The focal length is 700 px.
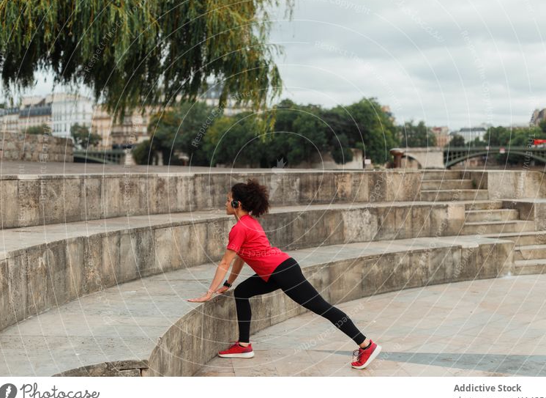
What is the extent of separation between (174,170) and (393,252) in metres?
4.78

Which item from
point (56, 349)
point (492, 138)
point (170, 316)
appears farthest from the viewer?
point (492, 138)

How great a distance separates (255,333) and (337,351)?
1.26 meters

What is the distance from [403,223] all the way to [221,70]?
24.4 ft

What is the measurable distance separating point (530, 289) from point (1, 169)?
8.16 m

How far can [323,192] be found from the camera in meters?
13.2

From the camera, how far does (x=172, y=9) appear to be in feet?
52.2

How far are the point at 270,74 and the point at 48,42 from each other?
586cm

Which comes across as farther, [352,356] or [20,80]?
[20,80]

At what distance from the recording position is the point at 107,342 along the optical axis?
5002 millimetres

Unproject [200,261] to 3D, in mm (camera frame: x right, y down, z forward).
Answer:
(-959, 819, 9231)

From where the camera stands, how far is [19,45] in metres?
13.8

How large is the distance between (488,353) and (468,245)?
506cm

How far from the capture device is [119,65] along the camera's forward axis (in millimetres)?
15817

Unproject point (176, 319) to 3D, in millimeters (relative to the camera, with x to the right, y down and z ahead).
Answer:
(-805, 1002, 5820)

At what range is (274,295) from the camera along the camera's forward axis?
828 cm

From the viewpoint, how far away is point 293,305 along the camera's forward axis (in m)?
8.78

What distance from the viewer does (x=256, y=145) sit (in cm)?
6545

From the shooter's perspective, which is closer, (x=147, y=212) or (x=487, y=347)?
(x=487, y=347)

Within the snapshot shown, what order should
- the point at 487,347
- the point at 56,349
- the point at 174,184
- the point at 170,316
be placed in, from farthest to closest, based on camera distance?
the point at 174,184 → the point at 487,347 → the point at 170,316 → the point at 56,349

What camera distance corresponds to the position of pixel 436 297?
33.5ft

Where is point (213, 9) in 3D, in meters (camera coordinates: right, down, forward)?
(-1.37, -4.34, 16.10)
